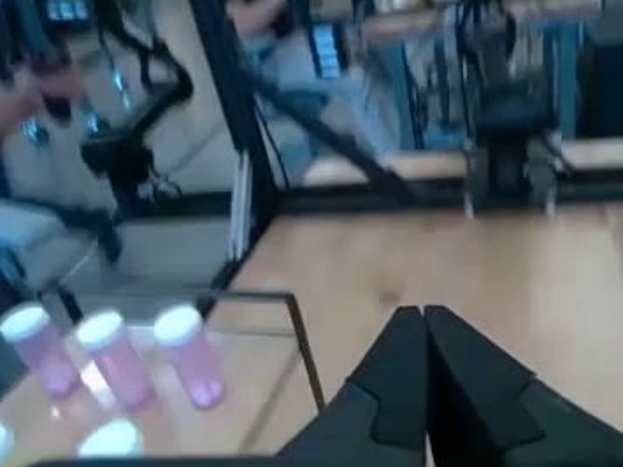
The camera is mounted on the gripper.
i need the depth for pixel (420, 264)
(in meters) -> About 0.696 meters from the camera.
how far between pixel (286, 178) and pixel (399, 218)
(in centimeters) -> 20.1 centimeters
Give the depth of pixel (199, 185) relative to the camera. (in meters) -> Roughly 1.037 meters from the viewpoint.
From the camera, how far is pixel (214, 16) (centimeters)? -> 73.3 centimeters, roughly.
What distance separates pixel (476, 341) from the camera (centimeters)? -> About 8.5 centimeters.
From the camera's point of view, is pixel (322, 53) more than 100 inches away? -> no
